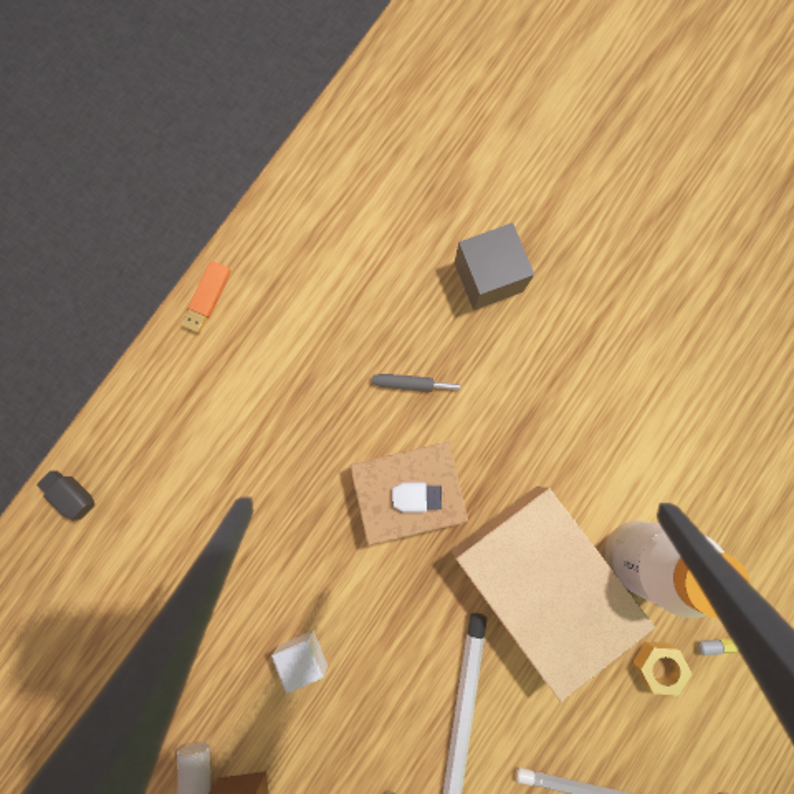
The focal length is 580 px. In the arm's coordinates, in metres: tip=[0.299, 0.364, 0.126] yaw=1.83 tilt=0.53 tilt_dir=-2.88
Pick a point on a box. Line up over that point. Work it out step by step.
Box: at (407, 470)
Spot straight below the gripper: (423, 483)
Offset right in the picture ≈ -0.009 m
Offset up in the picture ≈ 0.008 m
Picture right, in the arm's axes = (cos(yaw), sin(yaw)) = (cos(1.83), sin(1.83)) = (-0.256, 0.967)
Picture up, in the arm's axes = (-sin(yaw), cos(yaw)) = (-0.967, -0.256)
Move = offset right * picture right + offset up * picture up = -0.009 * (-0.256, 0.967) + 0.008 * (-0.967, -0.256) = (-0.005, -0.011) m
Target = tip + move = (0.299, 0.364) + (-0.005, -0.011) = (0.294, 0.353) m
Distance to move = sqrt((-0.005)^2 + (-0.011)^2) = 0.012 m
Lined up to begin with (within 0.02 m)? 0.012 < 0.02, so yes
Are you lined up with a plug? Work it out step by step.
Plug: at (417, 497)
Spot straight below the gripper: (423, 483)
Offset right in the picture ≈ -0.003 m
Offset up in the picture ≈ -0.007 m
Picture right, in the arm's axes = (cos(yaw), sin(yaw)) = (cos(1.83), sin(1.83)) = (-0.256, 0.967)
Picture up, in the arm's axes = (-sin(yaw), cos(yaw)) = (-0.967, -0.256)
Move = offset right * picture right + offset up * picture up = -0.003 * (-0.256, 0.967) + (-0.007) * (-0.967, -0.256) = (0.008, -0.001) m
Target = tip + move = (0.299, 0.364) + (0.008, -0.001) = (0.307, 0.363) m
Distance to move = sqrt(0.008^2 + (-0.001)^2) = 0.008 m
Lined up (within 0.02 m)? 0.008 < 0.02, so yes
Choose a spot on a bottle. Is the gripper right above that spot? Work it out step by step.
Bottle: at (659, 569)
Spot straight below the gripper: (423, 483)
Offset right in the picture ≈ 0.118 m
Offset up in the picture ≈ -0.040 m
Picture right, in the arm's axes = (cos(yaw), sin(yaw)) = (cos(1.83), sin(1.83)) = (-0.256, 0.967)
Picture up, in the arm's axes = (-sin(yaw), cos(yaw)) = (-0.967, -0.256)
Move = offset right * picture right + offset up * picture up = 0.118 * (-0.256, 0.967) + (-0.040) * (-0.967, -0.256) = (0.008, 0.124) m
Target = tip + move = (0.299, 0.364) + (0.008, 0.124) = (0.307, 0.488) m
Distance to move = sqrt(0.008^2 + 0.124^2) = 0.124 m
Lined up (within 0.02 m)? 0.124 >= 0.02, so no
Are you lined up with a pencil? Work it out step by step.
Pencil: at (465, 703)
Spot straight below the gripper: (423, 483)
Offset right in the picture ≈ 0.027 m
Offset up in the picture ≈ -0.129 m
Picture right, in the arm's axes = (cos(yaw), sin(yaw)) = (cos(1.83), sin(1.83)) = (-0.256, 0.967)
Picture up, in the arm's axes = (-sin(yaw), cos(yaw)) = (-0.967, -0.256)
Move = offset right * picture right + offset up * picture up = 0.027 * (-0.256, 0.967) + (-0.129) * (-0.967, -0.256) = (0.118, 0.059) m
Target = tip + move = (0.299, 0.364) + (0.118, 0.059) = (0.417, 0.423) m
Distance to move = sqrt(0.118^2 + 0.059^2) = 0.132 m
Lined up (within 0.02 m)? 0.132 >= 0.02, so no
